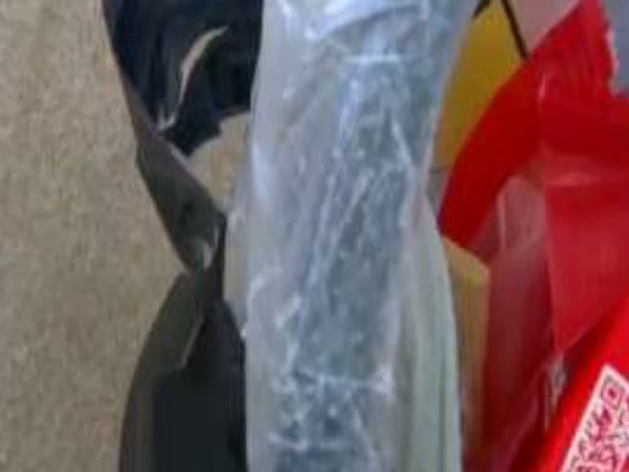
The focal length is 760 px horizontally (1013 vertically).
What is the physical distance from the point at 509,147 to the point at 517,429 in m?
0.04

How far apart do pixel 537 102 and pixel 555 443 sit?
5.1 cm

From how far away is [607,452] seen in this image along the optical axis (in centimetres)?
16.3

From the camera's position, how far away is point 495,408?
0.17 meters

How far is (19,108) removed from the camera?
0.47 metres

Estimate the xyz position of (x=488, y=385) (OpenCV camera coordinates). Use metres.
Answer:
(0.036, 0.025, 0.172)

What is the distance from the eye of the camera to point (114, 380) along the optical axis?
409mm

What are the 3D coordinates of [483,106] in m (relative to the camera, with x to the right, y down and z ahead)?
(0.032, -0.018, 0.161)

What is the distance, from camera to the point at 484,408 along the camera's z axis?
173 mm

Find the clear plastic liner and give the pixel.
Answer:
(333, 267)

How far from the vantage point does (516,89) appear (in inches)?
6.11

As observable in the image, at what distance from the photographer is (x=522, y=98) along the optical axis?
15.4 centimetres

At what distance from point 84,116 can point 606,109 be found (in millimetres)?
382

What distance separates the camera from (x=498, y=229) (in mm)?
165
